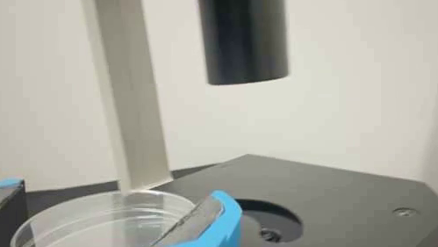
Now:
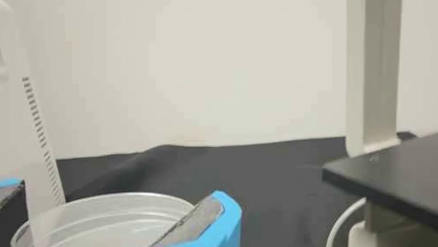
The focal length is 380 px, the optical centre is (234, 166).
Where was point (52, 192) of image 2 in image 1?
out of view
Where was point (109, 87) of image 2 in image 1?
out of view
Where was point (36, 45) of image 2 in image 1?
out of view
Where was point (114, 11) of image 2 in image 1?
out of view
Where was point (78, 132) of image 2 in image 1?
out of view
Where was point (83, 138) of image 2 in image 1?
out of view
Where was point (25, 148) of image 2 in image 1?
out of view
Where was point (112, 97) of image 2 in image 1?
out of view
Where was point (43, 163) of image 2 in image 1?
out of view
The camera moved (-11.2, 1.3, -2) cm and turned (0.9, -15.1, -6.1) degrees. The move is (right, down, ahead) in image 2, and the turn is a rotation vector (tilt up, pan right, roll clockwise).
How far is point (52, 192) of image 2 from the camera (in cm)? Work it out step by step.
In image 1: out of view, so can't triangulate
Estimated depth: about 65.4 cm
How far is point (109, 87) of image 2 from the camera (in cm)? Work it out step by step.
In image 1: out of view, so can't triangulate
Estimated depth: about 104.2 cm
